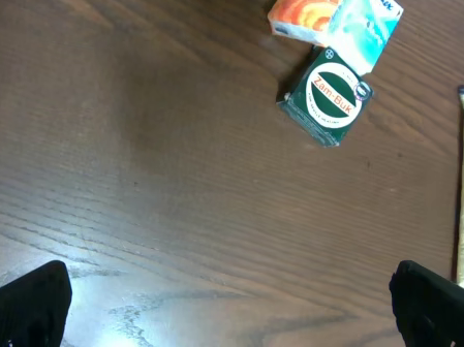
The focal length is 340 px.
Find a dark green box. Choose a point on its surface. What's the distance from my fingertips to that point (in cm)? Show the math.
Where the fingertips would meet: pixel (224, 280), depth ≈ 9.5 cm
Dark green box: pixel (325, 103), depth ≈ 28.5 cm
Ahead = object depth - fingertip depth = 28.5 - 9.5 = 19.0 cm
Right of the fingertips ≈ 8.3 cm
Down from the fingertips ≈ -8.3 cm
Straight-line distance = √(ahead² + right² + down²) = √(19.0² + 8.3² + (-8.3)²) = 22.3 cm
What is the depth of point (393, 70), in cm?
33.1
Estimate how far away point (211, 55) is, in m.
0.282
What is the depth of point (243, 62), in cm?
29.0
